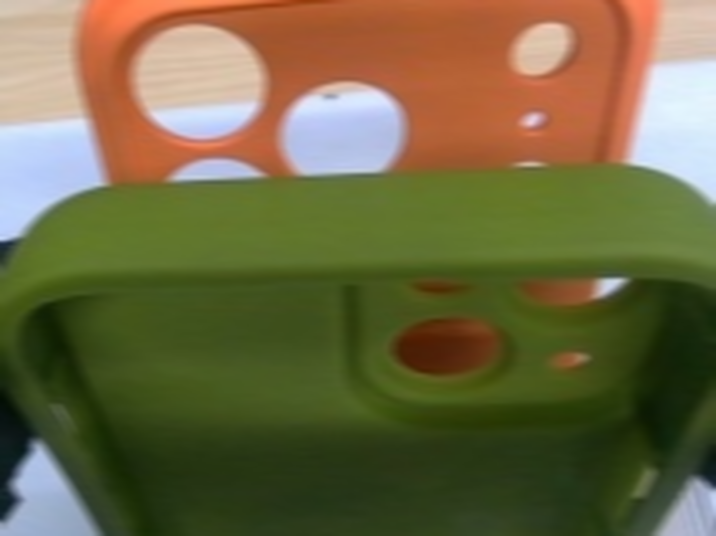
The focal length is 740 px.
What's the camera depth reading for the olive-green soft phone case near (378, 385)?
approximately 3.4 inches
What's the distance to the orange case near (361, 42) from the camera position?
approximately 3.5 inches
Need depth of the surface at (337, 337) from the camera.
approximately 3.2 inches
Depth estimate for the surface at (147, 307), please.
approximately 3.0 inches
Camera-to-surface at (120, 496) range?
approximately 3.6 inches
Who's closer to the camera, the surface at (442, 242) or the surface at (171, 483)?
the surface at (442, 242)
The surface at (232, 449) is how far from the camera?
approximately 3.6 inches
